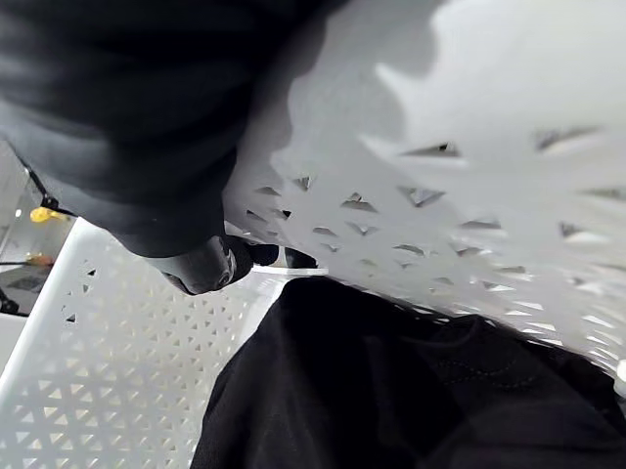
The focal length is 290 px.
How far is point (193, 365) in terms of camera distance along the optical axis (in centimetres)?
25.1

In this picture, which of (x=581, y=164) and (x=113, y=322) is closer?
(x=581, y=164)

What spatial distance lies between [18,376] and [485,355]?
0.228m

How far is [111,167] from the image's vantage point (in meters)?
0.047

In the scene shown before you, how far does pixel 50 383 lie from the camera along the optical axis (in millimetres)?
166

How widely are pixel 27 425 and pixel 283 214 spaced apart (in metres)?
0.194

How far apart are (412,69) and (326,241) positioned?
2.45 inches

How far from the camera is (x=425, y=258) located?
0.264ft

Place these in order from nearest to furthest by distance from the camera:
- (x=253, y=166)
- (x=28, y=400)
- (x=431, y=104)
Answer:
(x=431, y=104)
(x=253, y=166)
(x=28, y=400)

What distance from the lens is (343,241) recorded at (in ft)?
0.294

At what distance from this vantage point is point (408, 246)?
7.7cm

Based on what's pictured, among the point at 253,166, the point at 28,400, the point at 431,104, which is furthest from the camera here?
the point at 28,400

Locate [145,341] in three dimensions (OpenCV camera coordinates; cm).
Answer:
(-11.7, 7.0, 21.6)

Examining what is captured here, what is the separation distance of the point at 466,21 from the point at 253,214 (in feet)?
0.240

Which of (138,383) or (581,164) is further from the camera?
(138,383)

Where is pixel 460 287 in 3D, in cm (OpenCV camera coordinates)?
(5.0, 1.4, 9.5)

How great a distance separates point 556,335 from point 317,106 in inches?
4.72

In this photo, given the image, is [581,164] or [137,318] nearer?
[581,164]

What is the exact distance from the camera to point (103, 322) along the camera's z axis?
0.190 m

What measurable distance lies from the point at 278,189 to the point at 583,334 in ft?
0.354

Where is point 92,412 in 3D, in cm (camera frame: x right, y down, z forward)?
(-13.4, 10.6, 18.5)

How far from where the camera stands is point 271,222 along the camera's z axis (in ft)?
0.300

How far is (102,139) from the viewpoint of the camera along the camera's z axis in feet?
0.142
